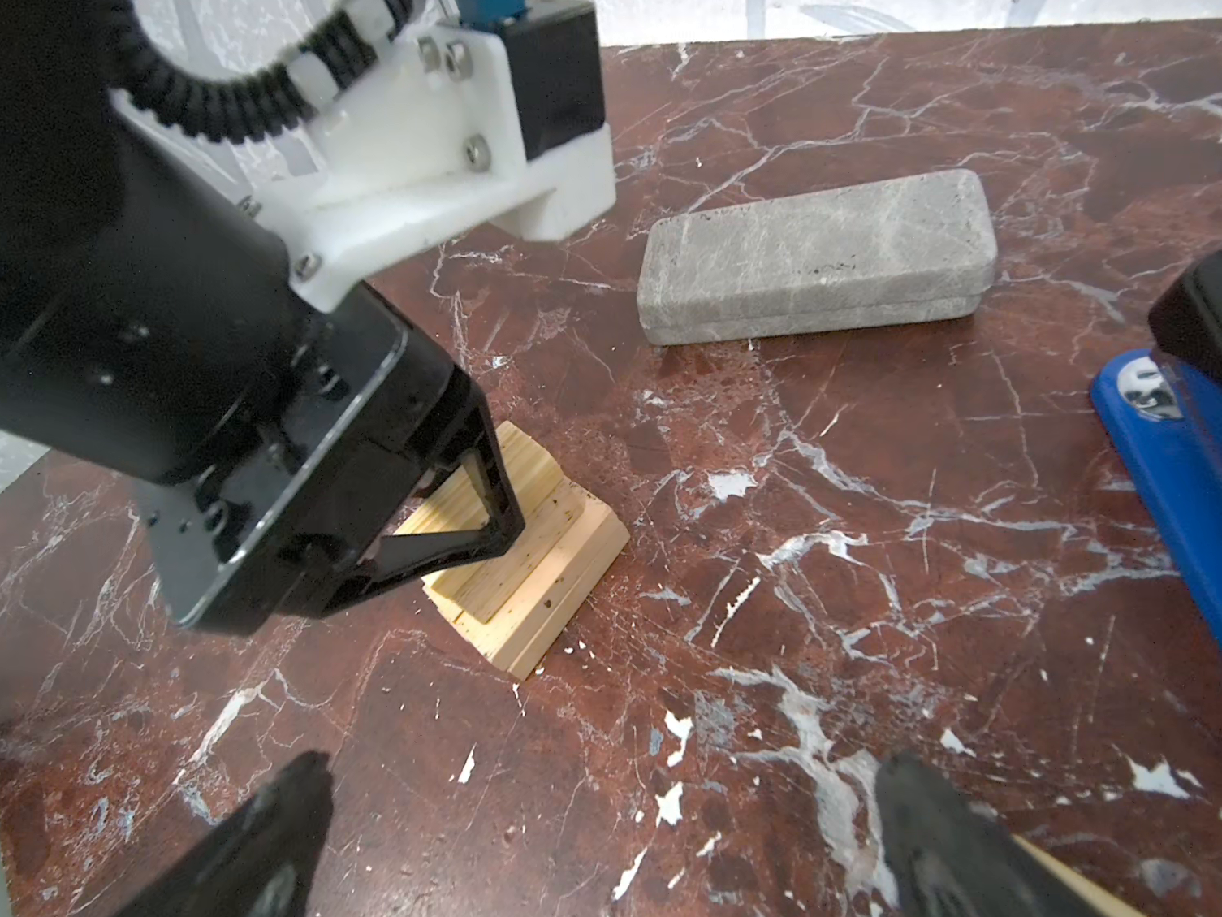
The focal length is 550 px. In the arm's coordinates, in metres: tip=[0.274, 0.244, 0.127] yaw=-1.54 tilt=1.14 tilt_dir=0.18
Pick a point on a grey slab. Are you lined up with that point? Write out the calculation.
Grey slab: pixel (880, 253)
Where the gripper would land if it went straight down: (705, 842)
Gap right in the picture ≈ 0.113 m
Gap up in the picture ≈ 0.205 m
Picture right, in the arm's axes = (cos(yaw), sin(yaw)) = (cos(-1.54), sin(-1.54)) = (0.031, -1.000)
Picture up, in the arm's axes = (-sin(yaw), cos(yaw)) = (1.000, 0.031)
Move = gap right · picture right + gap up · picture up = 0.113 · (0.031, -1.000) + 0.205 · (1.000, 0.031) = (0.209, -0.107) m
Target = tip + move = (0.274, 0.244) + (0.209, -0.107) = (0.483, 0.137) m
Length of the move = √(0.209² + (-0.107)²) = 0.235 m
Lined up (within 0.02 m)? 0.235 ≥ 0.02, so no
